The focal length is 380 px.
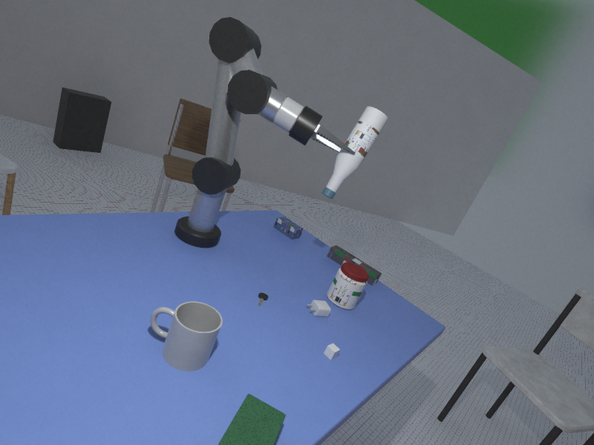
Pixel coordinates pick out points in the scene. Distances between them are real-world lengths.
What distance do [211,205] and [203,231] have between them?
0.08 m

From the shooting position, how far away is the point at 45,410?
0.47 meters

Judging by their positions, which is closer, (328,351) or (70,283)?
(70,283)

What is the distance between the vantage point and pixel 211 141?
0.93m

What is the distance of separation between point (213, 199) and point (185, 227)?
109mm

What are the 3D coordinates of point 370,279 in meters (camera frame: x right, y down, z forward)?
(0.237, 0.182, 1.207)

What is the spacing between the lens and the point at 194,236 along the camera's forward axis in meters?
0.98

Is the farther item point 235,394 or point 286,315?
point 286,315

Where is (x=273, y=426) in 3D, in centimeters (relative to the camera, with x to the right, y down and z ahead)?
(-3.4, 29.4, 54.4)

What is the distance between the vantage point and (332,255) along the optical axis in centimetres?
127.4

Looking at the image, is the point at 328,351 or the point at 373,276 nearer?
the point at 328,351

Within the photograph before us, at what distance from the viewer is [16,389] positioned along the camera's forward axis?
1.590 feet

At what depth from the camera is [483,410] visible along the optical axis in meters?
2.10

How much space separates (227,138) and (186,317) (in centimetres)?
46.4

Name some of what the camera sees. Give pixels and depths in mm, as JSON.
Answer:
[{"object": "cube", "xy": [332, 351], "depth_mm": 780}, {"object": "box", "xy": [345, 256], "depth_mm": 1248}, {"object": "jar", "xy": [347, 285], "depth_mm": 971}]

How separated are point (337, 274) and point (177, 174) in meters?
1.60

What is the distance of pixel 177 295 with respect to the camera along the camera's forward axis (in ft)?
2.57

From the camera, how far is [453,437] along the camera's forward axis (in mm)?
1806
